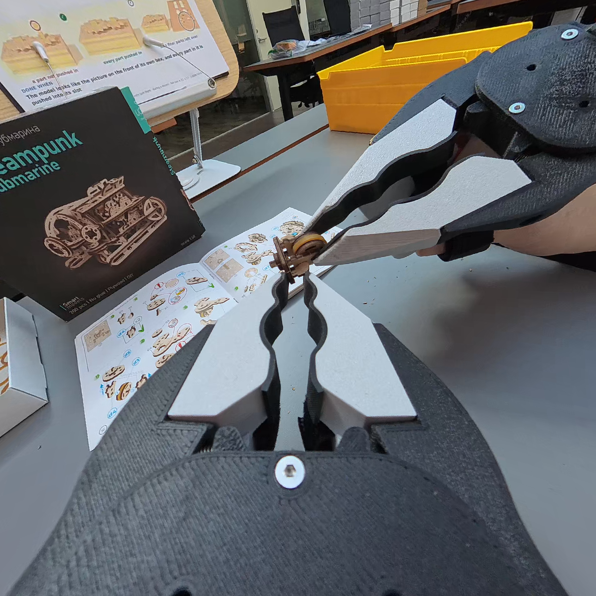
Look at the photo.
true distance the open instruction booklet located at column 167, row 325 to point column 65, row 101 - 21.5 centimeters
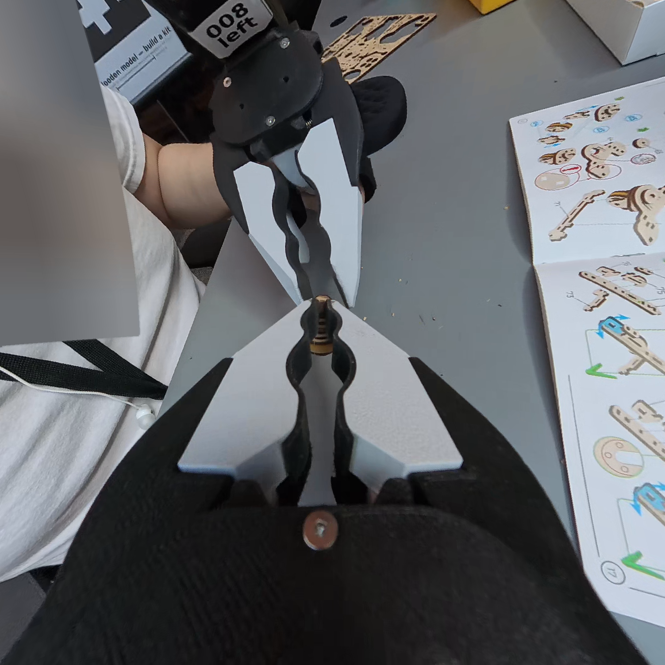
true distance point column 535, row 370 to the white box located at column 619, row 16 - 28.5 centimeters
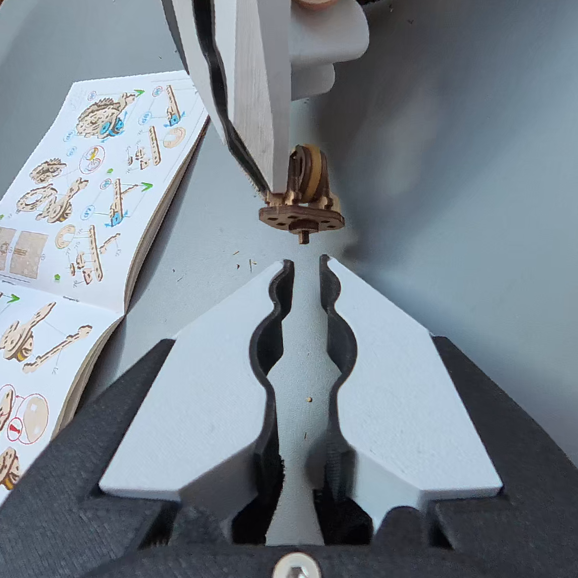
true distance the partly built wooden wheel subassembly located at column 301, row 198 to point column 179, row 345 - 7.0 centimeters
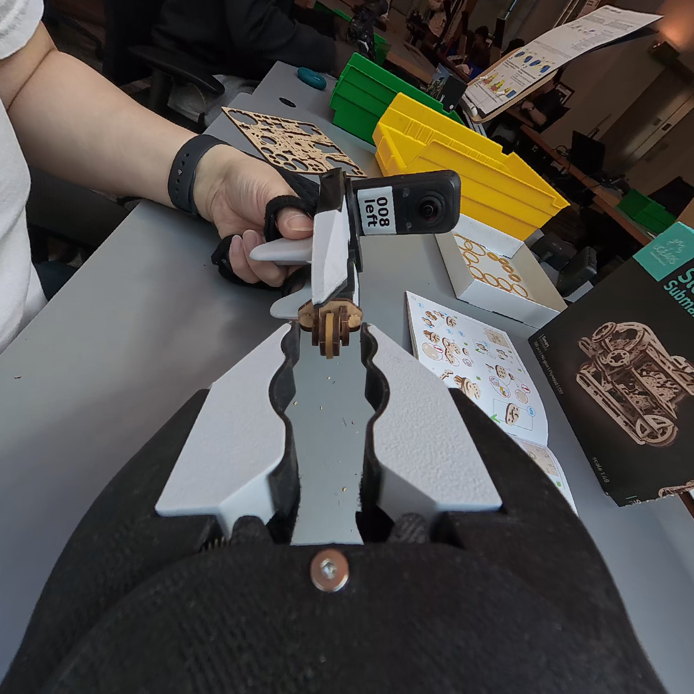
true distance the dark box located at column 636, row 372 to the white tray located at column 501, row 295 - 15.4 centimeters
